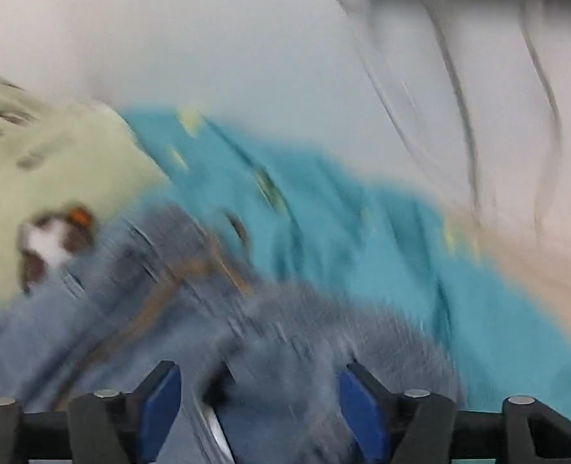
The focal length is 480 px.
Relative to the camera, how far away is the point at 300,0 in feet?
1.49

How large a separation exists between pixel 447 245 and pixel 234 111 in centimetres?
45.4

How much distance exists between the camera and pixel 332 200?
417 millimetres

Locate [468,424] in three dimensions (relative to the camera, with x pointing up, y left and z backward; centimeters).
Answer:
(-3.7, -3.6, -8.2)

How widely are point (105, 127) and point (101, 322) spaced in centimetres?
31.5

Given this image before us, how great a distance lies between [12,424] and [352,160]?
510mm

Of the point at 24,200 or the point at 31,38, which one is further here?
the point at 31,38

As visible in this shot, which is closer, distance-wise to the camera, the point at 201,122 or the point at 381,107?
the point at 381,107

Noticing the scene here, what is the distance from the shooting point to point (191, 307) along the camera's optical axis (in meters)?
0.31

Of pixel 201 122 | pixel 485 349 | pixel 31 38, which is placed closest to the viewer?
pixel 485 349

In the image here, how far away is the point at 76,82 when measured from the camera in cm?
109.7

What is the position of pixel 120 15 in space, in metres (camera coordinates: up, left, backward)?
(0.391, 0.289, -0.758)

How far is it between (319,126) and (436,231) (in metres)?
0.27

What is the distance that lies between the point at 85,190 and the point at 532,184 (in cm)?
43.5

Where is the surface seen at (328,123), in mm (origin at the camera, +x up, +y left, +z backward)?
(126, -50, -545)

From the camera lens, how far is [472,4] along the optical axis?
0.32 m

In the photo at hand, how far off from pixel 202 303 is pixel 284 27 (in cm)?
33.7

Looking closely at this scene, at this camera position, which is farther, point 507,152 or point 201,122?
point 201,122

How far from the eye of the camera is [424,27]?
1.215 ft

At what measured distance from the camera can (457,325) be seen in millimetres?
246

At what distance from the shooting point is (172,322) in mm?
302

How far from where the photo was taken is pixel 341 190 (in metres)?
0.42

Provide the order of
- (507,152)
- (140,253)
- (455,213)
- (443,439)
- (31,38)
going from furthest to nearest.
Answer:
(31,38)
(455,213)
(507,152)
(140,253)
(443,439)
